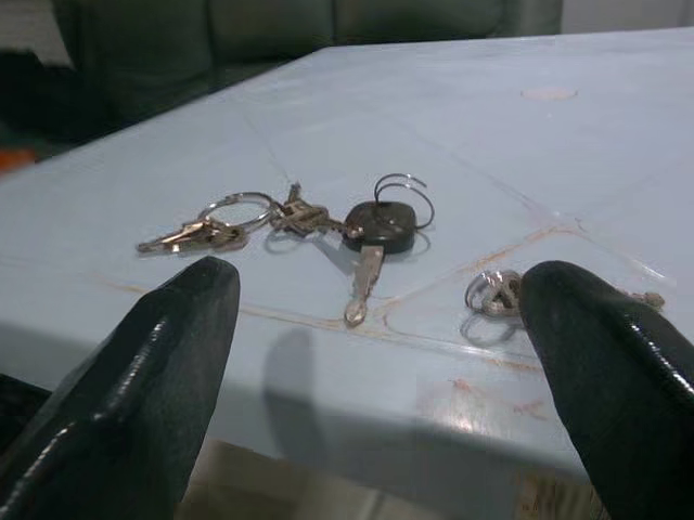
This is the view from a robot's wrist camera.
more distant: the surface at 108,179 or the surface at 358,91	The surface at 358,91
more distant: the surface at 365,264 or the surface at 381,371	The surface at 365,264
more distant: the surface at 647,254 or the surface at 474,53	The surface at 474,53
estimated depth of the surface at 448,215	23.0 centimetres
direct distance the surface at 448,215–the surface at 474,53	54.4 centimetres
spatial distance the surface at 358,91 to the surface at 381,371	42.7 centimetres
